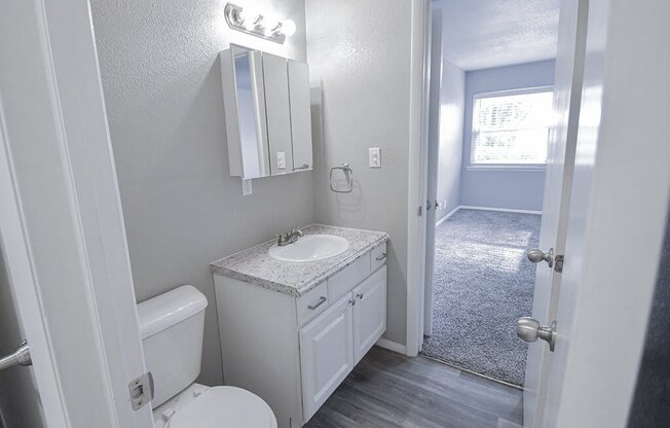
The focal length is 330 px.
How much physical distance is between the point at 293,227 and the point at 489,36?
3.36 meters

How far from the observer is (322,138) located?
224 cm

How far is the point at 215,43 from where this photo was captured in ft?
5.25

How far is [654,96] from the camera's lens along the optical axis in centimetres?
21

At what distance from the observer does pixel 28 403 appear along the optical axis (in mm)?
825

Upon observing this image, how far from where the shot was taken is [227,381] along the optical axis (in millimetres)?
1776

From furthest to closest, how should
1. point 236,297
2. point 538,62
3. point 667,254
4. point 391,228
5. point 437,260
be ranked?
point 538,62 → point 437,260 → point 391,228 → point 236,297 → point 667,254

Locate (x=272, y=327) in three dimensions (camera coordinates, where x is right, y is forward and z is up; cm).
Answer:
(-28, 150, -51)

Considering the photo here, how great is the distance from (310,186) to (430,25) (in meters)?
1.21

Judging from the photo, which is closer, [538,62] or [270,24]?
[270,24]

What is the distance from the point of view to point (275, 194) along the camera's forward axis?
2047 mm

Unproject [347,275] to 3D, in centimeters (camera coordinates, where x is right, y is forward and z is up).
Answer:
(7, 172, -32)

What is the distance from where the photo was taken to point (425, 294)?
90.0 inches

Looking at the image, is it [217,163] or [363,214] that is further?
[363,214]

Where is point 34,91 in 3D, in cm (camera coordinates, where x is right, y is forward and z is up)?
(-39, 43, 16)

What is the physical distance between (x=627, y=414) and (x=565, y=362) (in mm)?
94

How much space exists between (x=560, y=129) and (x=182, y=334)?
1569 mm

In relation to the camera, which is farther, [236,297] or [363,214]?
[363,214]

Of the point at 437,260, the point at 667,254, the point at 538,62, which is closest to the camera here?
the point at 667,254

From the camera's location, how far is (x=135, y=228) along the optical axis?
4.43 feet

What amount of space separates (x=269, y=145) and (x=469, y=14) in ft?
8.22

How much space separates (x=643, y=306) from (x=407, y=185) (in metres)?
1.80

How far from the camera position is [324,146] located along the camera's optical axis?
88.4 inches
